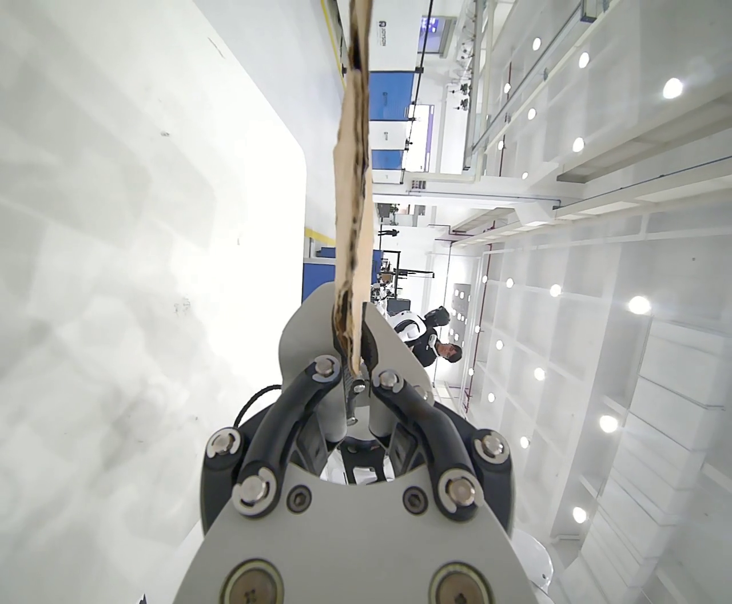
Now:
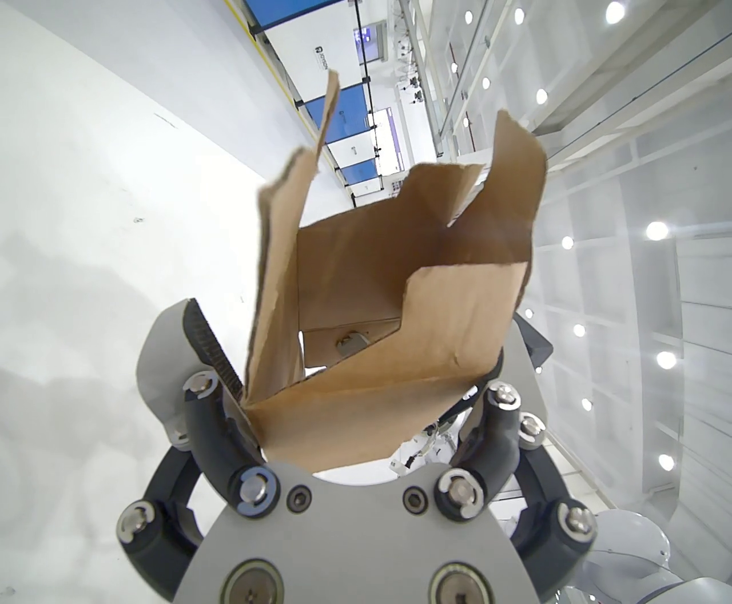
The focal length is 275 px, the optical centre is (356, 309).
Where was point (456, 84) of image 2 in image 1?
[503, 105]
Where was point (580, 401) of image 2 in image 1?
[520, 437]
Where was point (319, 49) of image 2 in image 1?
[382, 23]
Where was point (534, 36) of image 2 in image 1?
[591, 85]
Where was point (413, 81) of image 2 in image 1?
[463, 87]
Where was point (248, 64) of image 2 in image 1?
[308, 14]
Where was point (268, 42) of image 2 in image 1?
[335, 1]
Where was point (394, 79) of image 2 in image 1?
[446, 79]
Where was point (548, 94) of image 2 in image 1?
[585, 144]
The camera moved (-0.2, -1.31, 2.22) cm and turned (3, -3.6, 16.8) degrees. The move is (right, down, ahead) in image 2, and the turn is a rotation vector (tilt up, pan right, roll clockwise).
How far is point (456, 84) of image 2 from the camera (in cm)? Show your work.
Same point in image 1: (503, 105)
Lens distortion: too large to triangulate
Estimated depth ≈ 576.4 cm
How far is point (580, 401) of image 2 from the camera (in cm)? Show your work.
Same point in image 1: (520, 437)
Lens distortion: too large to triangulate
Estimated depth ≈ 523.4 cm
